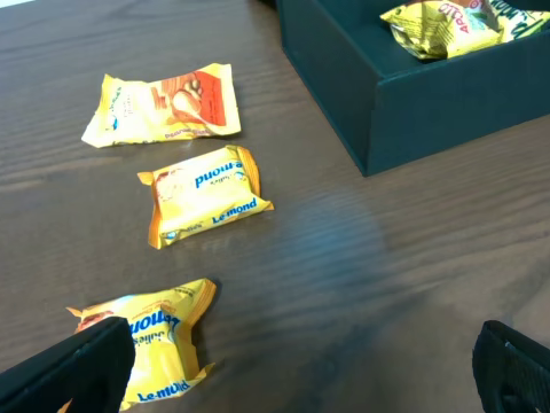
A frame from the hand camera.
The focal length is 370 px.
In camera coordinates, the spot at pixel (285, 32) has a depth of 33.3cm.
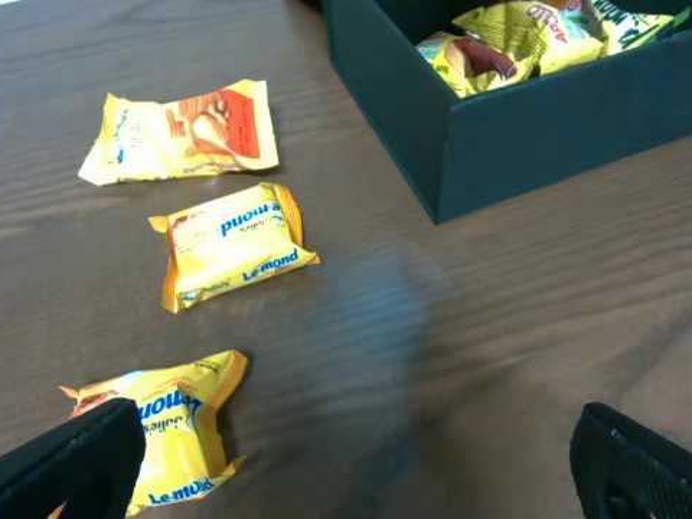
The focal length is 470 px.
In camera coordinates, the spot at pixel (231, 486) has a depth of 19.1cm.
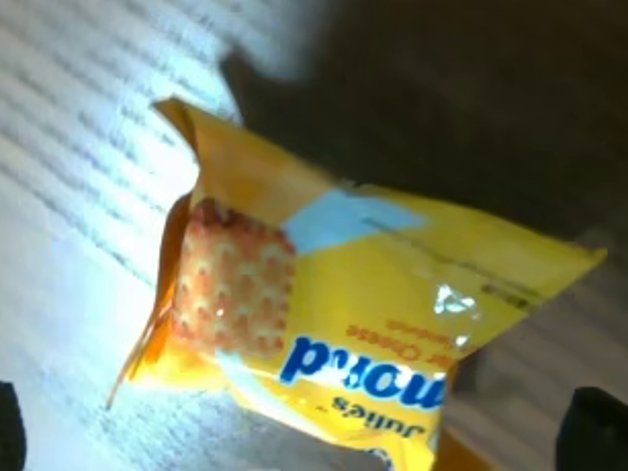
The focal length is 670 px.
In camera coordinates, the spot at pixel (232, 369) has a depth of 10.8cm.
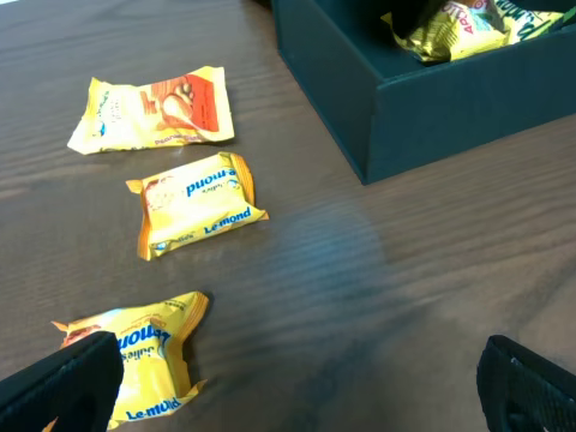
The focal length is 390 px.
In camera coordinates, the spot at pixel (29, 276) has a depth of 24.4cm.
